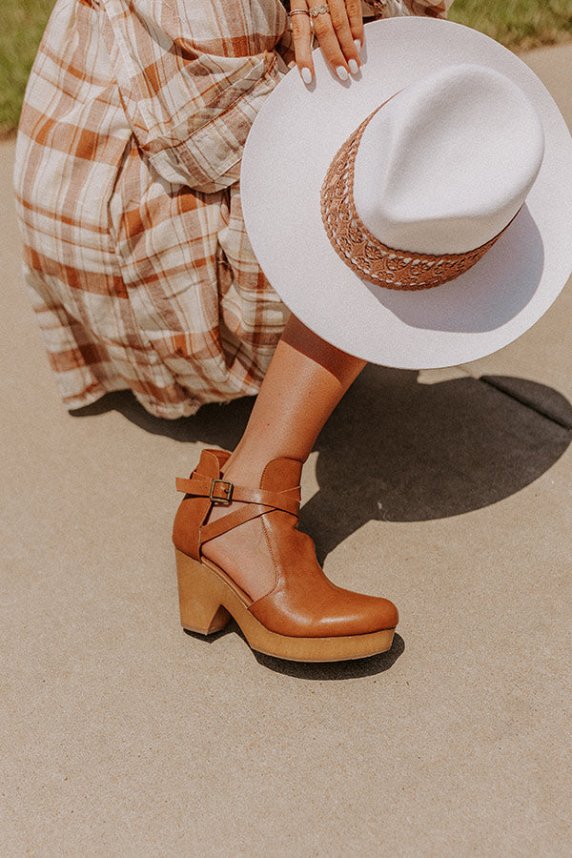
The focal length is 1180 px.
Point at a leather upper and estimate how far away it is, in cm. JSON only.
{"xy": [287, 553], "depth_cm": 112.7}
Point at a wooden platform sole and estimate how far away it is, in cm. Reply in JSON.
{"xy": [227, 604], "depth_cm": 114.7}
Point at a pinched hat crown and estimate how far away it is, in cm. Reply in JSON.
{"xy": [432, 178], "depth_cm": 100.9}
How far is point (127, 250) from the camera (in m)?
1.22
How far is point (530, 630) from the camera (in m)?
1.17
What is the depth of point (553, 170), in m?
1.15
